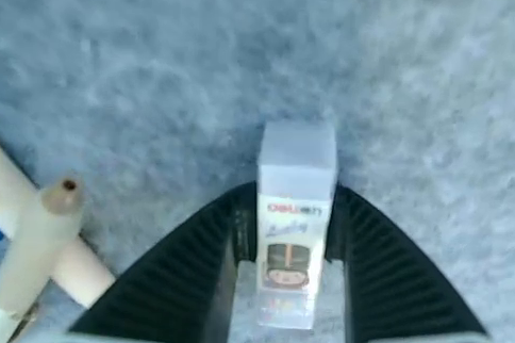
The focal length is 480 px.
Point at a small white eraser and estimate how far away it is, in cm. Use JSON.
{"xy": [295, 225], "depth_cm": 10.8}
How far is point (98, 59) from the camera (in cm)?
10.0
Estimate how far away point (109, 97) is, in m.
0.106
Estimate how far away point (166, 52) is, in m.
0.098
